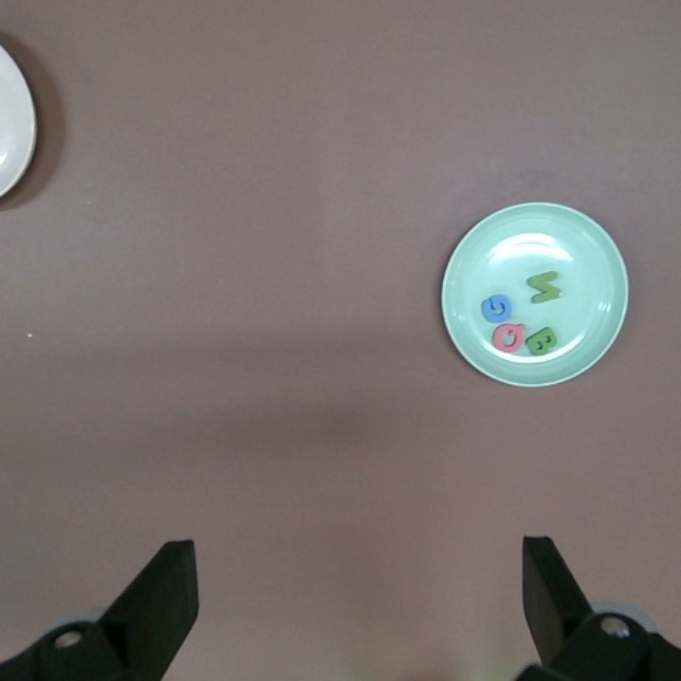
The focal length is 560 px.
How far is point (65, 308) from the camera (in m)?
0.65
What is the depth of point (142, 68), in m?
0.60
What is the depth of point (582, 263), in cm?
60.6
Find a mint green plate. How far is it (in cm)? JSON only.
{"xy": [534, 294], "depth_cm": 61.5}
